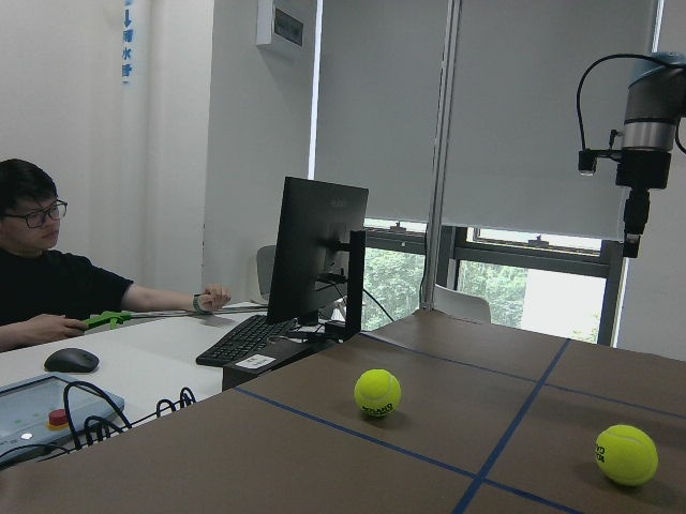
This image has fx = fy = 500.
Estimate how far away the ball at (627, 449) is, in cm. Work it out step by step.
True span ≈ 6.8 cm
Edges: (627, 425), (627, 484)
Span in the image = 484 - 425 = 59 px
Depth = focal length · true span / span in the image = 500 · 6.8 / 59 = 57.6 cm
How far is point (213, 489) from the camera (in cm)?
52.9
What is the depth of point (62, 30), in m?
2.207
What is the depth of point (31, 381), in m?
0.933
